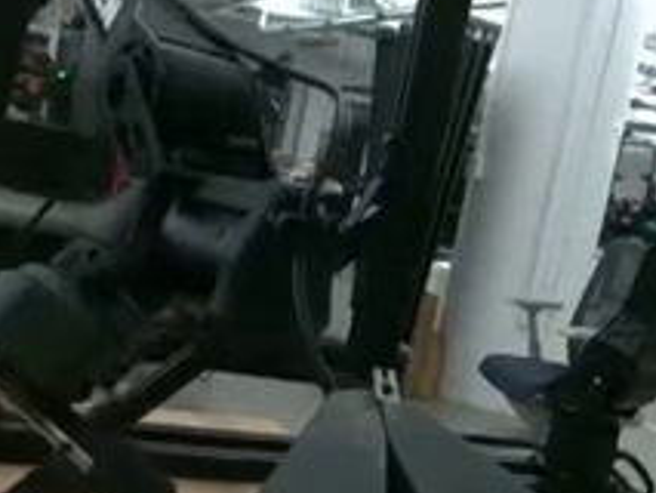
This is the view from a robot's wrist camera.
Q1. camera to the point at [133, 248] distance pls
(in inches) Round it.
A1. Roughly 18 inches.

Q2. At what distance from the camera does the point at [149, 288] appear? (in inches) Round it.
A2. Roughly 18 inches.

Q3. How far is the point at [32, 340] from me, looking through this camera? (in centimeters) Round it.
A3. Roughly 44 centimeters.

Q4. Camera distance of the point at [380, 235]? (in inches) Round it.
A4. Roughly 31 inches.

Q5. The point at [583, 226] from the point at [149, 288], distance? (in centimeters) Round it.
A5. Roughly 327 centimeters.

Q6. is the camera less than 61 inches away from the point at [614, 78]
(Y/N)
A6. N.

